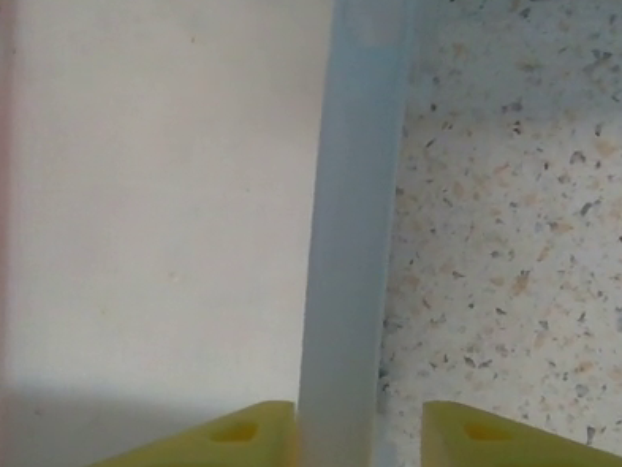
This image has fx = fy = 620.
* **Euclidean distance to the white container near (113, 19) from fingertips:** 13cm.
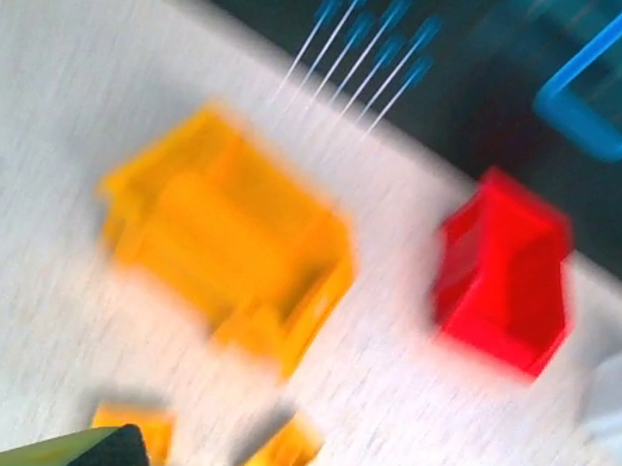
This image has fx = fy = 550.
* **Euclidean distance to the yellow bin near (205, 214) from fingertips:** 39cm.
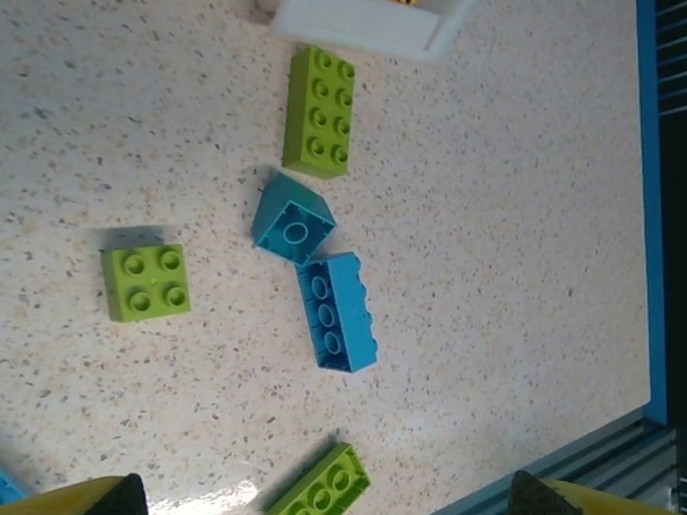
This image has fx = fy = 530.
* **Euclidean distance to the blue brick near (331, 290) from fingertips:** 20cm.
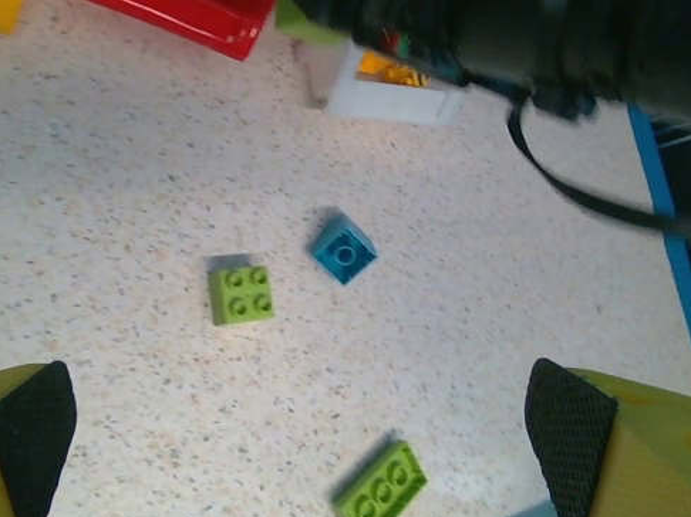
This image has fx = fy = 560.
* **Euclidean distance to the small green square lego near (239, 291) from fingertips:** 23cm.
